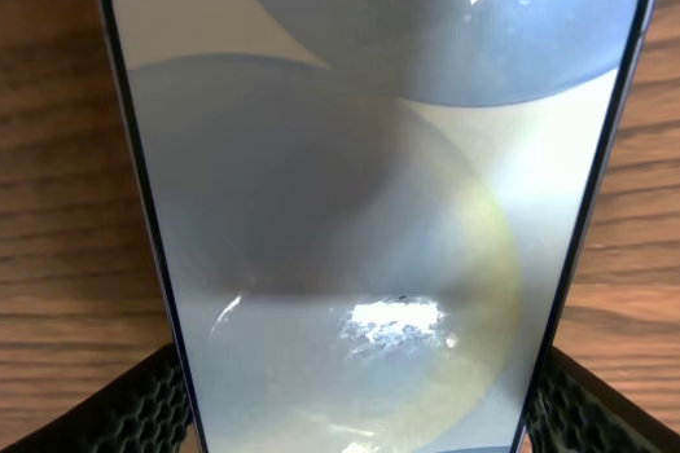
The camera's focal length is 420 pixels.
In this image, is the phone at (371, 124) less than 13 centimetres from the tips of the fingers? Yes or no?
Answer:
yes
